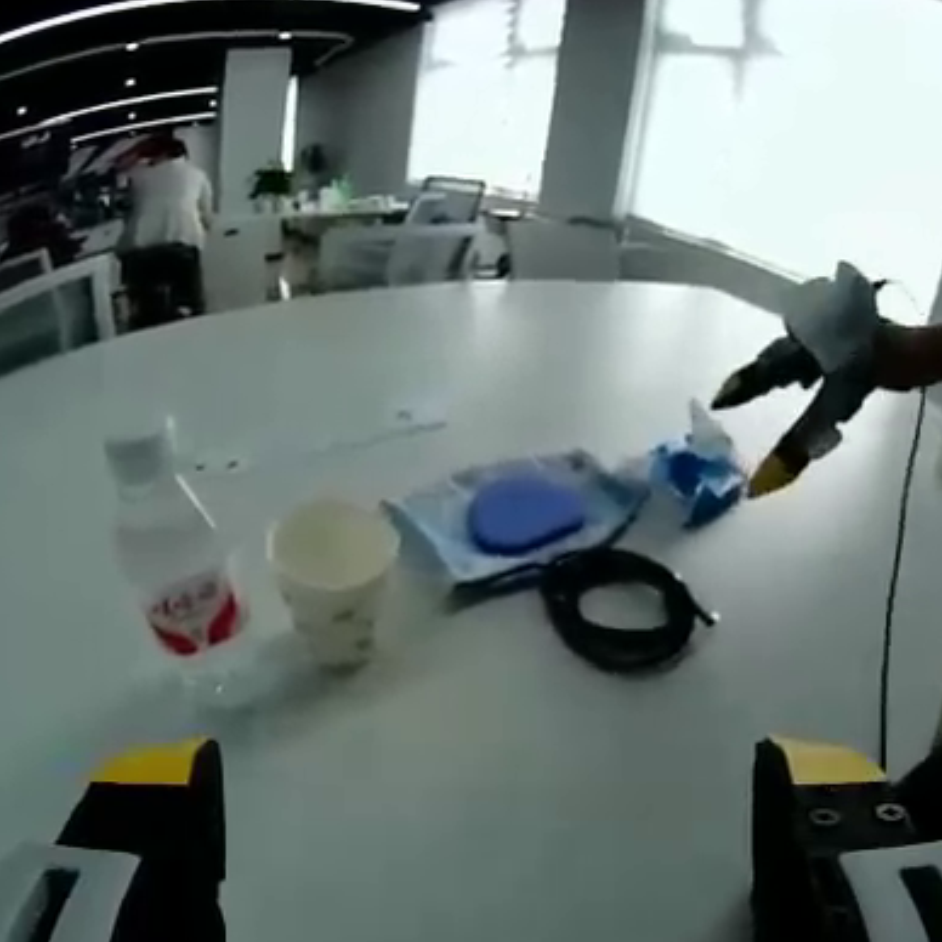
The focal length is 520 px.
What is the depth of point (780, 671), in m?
0.318
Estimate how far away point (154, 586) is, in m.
0.192
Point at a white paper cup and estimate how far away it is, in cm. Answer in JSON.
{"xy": [333, 549], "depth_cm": 28.8}
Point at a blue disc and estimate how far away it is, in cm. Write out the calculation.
Position in the image: (518, 513)
Endpoints: (469, 515), (586, 515)
Size in pixels = 586 - 469 = 117 px
Real size ~ 9.4 cm
Distance from the camera = focal length * real size / size in pixels = 520 * 9.4 / 117 = 41.8 cm
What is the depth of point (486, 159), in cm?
309.4
